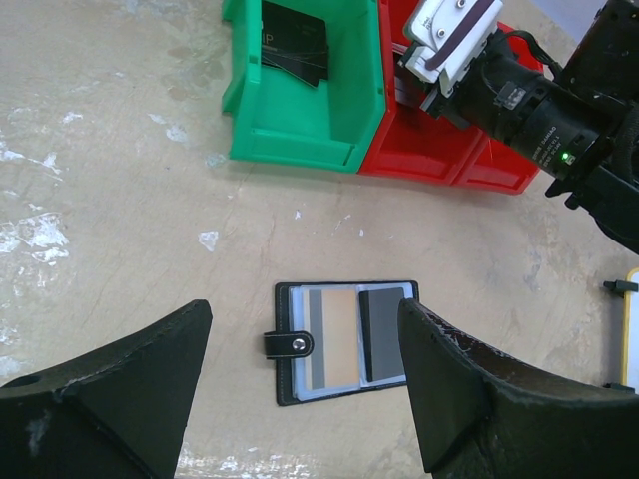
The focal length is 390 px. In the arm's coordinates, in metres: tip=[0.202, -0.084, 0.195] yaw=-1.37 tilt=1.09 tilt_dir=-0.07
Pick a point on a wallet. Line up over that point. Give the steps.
Wallet: pixel (333, 341)
Spot straight below the gripper: (205, 314)
Gap right in the picture ≈ 0.114 m
Gap up in the picture ≈ -0.023 m
Picture right, in the arm's axes = (cos(yaw), sin(yaw)) = (cos(-1.37), sin(-1.37)) = (0.199, -0.980)
Picture up, in the arm's axes = (-sin(yaw), cos(yaw)) = (0.980, 0.199)
Move = gap right * picture right + gap up * picture up = 0.114 * (0.199, -0.980) + (-0.023) * (0.980, 0.199) = (0.000, -0.116) m
Target = tip + move = (0.202, -0.084) + (0.000, -0.116) = (0.202, -0.200) m
Distance to move = sqrt(0.000^2 + (-0.116)^2) = 0.116 m
Lined up already (within 0.02 m)? 0.116 >= 0.02, so no
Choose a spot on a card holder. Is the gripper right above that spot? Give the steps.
Card holder: pixel (287, 344)
Spot straight below the gripper: (205, 314)
Gap right in the picture ≈ 0.060 m
Gap up in the picture ≈ -0.023 m
Picture right, in the arm's axes = (cos(yaw), sin(yaw)) = (cos(-1.37), sin(-1.37)) = (0.199, -0.980)
Picture up, in the arm's axes = (-sin(yaw), cos(yaw)) = (0.980, 0.199)
Move = gap right * picture right + gap up * picture up = 0.060 * (0.199, -0.980) + (-0.023) * (0.980, 0.199) = (-0.011, -0.063) m
Target = tip + move = (0.202, -0.084) + (-0.011, -0.063) = (0.191, -0.147) m
Distance to move = sqrt((-0.011)^2 + (-0.063)^2) = 0.064 m
Lined up (within 0.02 m)? 0.064 >= 0.02, so no
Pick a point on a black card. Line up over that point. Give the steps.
Black card: pixel (377, 304)
Spot straight below the gripper: (205, 314)
Gap right in the picture ≈ 0.162 m
Gap up in the picture ≈ 0.010 m
Picture right, in the arm's axes = (cos(yaw), sin(yaw)) = (cos(-1.37), sin(-1.37)) = (0.199, -0.980)
Picture up, in the arm's axes = (-sin(yaw), cos(yaw)) = (0.980, 0.199)
Move = gap right * picture right + gap up * picture up = 0.162 * (0.199, -0.980) + 0.010 * (0.980, 0.199) = (0.042, -0.157) m
Target = tip + move = (0.202, -0.084) + (0.042, -0.157) = (0.244, -0.241) m
Distance to move = sqrt(0.042^2 + (-0.157)^2) = 0.163 m
Lined up already (within 0.02 m)? 0.163 >= 0.02, so no
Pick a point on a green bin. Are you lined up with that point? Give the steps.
Green bin: pixel (290, 122)
Spot straight below the gripper: (205, 314)
Gap right in the picture ≈ 0.068 m
Gap up in the picture ≈ 0.180 m
Picture right, in the arm's axes = (cos(yaw), sin(yaw)) = (cos(-1.37), sin(-1.37)) = (0.199, -0.980)
Picture up, in the arm's axes = (-sin(yaw), cos(yaw)) = (0.980, 0.199)
Move = gap right * picture right + gap up * picture up = 0.068 * (0.199, -0.980) + 0.180 * (0.980, 0.199) = (0.190, -0.031) m
Target = tip + move = (0.202, -0.084) + (0.190, -0.031) = (0.392, -0.115) m
Distance to move = sqrt(0.190^2 + (-0.031)^2) = 0.193 m
Lined up (within 0.02 m)? 0.193 >= 0.02, so no
